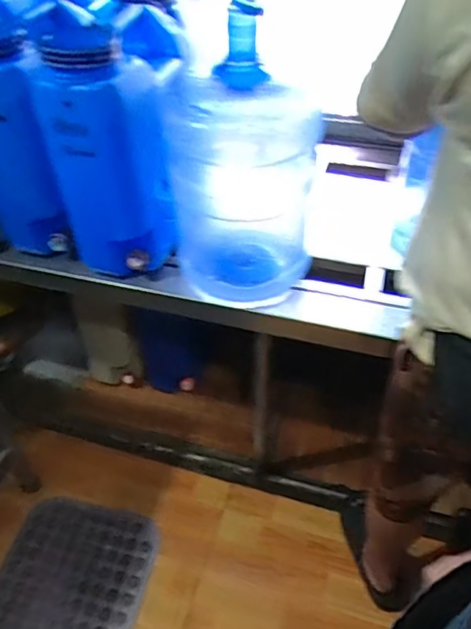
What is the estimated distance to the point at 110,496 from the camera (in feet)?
4.614

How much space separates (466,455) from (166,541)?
0.810 metres

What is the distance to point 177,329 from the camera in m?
1.544

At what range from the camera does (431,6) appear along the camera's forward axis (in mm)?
405

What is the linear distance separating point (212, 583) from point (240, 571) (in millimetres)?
68

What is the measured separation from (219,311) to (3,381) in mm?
970

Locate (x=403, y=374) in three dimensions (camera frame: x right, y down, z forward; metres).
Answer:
(0.229, 0.081, 0.728)

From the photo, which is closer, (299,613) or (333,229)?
(299,613)

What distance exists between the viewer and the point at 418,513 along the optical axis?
92.3 centimetres

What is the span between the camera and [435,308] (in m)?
0.605

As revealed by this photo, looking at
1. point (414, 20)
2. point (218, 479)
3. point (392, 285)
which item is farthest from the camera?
point (218, 479)

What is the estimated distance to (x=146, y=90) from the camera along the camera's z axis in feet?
2.723

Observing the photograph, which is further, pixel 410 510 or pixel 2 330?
pixel 2 330

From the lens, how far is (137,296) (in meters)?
1.048

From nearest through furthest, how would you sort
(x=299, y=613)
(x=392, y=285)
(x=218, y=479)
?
(x=392, y=285), (x=299, y=613), (x=218, y=479)

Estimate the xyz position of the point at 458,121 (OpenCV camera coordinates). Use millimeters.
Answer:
(192, -166, 455)

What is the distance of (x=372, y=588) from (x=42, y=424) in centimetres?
93.7

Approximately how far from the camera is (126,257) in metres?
1.007

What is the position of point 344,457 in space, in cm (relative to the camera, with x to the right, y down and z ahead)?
(29.9, 39.2, 146.6)

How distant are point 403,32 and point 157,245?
0.652m

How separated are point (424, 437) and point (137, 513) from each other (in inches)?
32.13

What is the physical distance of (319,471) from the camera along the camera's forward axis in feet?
4.725
